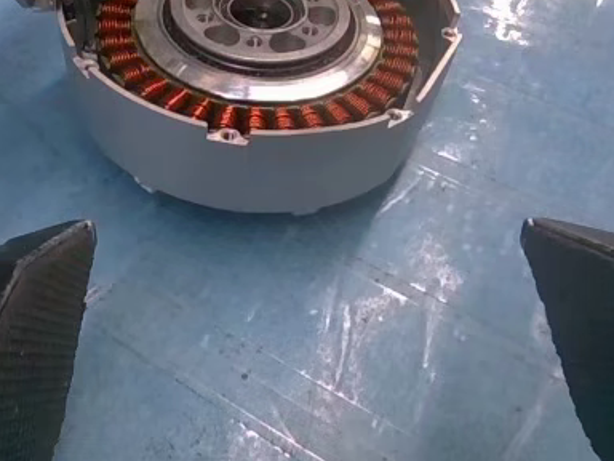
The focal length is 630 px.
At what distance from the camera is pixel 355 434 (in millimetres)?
124

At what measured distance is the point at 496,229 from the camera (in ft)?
0.520

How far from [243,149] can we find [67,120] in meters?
0.062

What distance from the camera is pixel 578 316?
0.092 m

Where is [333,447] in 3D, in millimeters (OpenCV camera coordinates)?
(5, 40, 122)

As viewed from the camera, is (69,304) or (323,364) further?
(323,364)

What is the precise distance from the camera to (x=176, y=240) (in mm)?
142

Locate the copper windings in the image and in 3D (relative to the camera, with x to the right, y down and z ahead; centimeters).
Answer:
(256, 111), at (-1.1, -2.6, 13.3)

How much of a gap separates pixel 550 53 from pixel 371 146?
10.6cm

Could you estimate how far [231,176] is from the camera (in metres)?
0.128

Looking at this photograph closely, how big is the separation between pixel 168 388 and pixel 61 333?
38 millimetres

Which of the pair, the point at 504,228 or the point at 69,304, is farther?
the point at 504,228

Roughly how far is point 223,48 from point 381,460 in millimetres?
90

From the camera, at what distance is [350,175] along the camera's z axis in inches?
5.39

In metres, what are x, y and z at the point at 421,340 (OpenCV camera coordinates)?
(0.024, 0.023, 0.138)

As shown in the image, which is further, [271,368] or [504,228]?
[504,228]

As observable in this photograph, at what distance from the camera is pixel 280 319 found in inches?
5.31

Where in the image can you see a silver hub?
(259, 10)

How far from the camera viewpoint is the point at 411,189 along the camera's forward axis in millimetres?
162
